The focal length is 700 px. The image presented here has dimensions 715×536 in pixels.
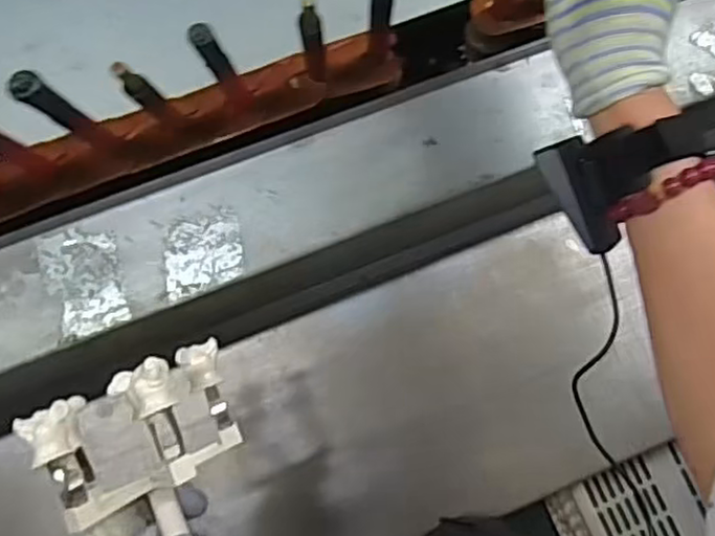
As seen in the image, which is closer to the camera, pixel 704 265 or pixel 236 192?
pixel 704 265

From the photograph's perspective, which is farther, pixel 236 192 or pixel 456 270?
pixel 456 270

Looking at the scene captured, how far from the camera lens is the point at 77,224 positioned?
1.831 feet

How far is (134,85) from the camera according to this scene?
1.454ft

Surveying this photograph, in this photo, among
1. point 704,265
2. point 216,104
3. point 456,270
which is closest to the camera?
point 704,265

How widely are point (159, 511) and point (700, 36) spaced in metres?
0.545

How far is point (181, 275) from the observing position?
549 mm

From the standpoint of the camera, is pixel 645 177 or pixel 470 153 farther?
pixel 470 153

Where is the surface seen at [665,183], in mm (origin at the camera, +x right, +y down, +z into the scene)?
(156, -43, 338)

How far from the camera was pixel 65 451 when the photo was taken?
45.1cm

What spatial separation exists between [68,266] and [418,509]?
44.2 centimetres

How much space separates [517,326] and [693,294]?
0.381 meters

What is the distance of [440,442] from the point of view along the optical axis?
30.09 inches

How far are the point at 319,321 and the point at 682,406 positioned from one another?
1.378ft

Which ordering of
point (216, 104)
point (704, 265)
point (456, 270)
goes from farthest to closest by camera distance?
point (456, 270) → point (216, 104) → point (704, 265)

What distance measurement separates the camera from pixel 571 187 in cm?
40.3

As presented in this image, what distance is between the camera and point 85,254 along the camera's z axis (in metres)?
0.557

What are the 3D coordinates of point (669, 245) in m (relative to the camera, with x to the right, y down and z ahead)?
(0.161, -0.013, 0.348)

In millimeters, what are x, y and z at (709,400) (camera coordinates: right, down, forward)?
(170, 62, 336)

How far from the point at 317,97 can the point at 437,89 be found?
0.100 meters

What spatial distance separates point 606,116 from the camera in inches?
14.14

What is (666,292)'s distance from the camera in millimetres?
351

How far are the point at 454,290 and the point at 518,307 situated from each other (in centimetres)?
6.7
